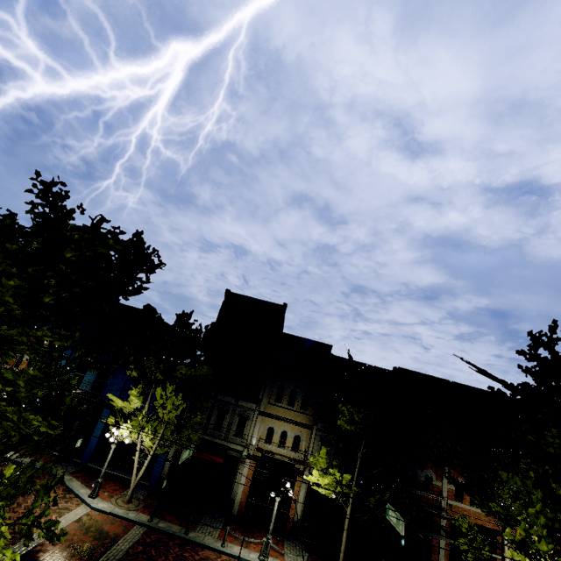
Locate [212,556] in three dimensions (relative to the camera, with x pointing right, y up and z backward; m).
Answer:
(-3.30, -13.39, -13.62)

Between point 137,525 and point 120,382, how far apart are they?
9.50 metres

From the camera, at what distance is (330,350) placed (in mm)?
22188

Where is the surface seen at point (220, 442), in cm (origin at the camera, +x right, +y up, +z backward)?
(-421, -1133, -1966)

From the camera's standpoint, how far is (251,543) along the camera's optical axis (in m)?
15.4

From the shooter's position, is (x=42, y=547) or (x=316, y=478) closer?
(x=42, y=547)

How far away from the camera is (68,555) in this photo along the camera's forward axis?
1120 cm

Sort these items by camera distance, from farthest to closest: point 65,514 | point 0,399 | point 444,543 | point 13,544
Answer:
point 444,543 > point 65,514 > point 13,544 > point 0,399

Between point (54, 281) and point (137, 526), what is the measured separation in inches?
659

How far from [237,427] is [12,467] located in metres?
18.2

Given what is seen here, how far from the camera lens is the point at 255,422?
20281 mm

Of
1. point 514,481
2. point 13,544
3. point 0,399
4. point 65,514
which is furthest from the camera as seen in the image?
point 65,514

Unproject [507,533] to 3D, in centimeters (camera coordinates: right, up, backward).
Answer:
(346, -386, -429)

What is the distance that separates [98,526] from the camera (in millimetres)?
13414

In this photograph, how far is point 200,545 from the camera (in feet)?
46.2

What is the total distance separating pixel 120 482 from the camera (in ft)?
59.2

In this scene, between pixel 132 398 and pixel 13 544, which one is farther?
pixel 132 398

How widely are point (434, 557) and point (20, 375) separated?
25.3 meters

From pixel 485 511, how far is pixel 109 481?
22.1 m

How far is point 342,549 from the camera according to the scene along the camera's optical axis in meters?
15.2

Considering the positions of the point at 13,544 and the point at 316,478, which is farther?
the point at 316,478

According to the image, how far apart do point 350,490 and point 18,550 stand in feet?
46.9

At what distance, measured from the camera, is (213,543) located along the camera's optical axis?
14.4m
